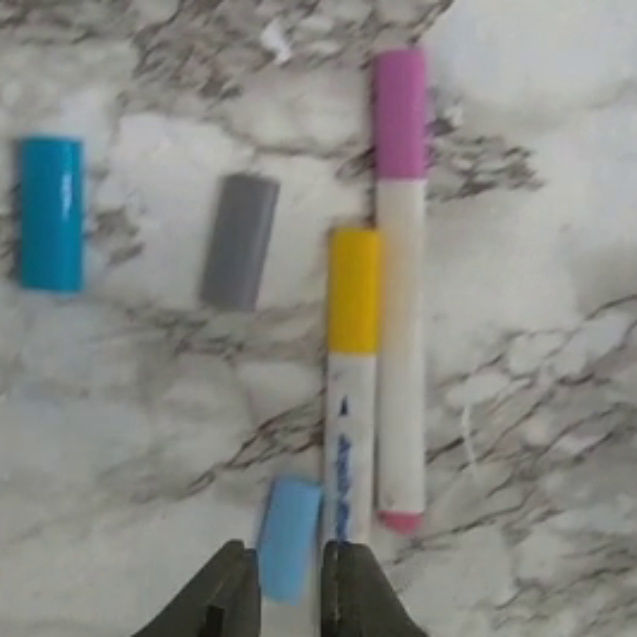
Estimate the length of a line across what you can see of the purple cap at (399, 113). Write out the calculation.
Real span ≈ 2.9 cm
Endpoints: (399, 51), (399, 178)
Span in the image = 178 − 51 = 127 px
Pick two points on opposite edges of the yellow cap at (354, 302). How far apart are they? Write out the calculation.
Real span ≈ 3.0 cm
Endpoints: (354, 228), (354, 353)
Span in the image = 353 − 228 = 125 px
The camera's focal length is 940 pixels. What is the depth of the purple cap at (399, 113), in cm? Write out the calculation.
Depth = focal length × real span / span in the image = 940 × 2.9 / 127 = 21.5 cm
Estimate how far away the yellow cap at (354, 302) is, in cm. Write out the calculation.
Depth = focal length × real span / span in the image = 940 × 3.0 / 125 = 22.6 cm
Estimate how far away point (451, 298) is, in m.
0.257
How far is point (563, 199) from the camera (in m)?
0.273
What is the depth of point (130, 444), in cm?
21.3
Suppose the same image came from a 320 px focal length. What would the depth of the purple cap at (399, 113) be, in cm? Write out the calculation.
Depth = focal length × real span / span in the image = 320 × 2.9 / 127 = 7.3 cm
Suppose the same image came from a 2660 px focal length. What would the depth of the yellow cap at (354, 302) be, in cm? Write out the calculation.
Depth = focal length × real span / span in the image = 2660 × 3.0 / 125 = 63.8 cm
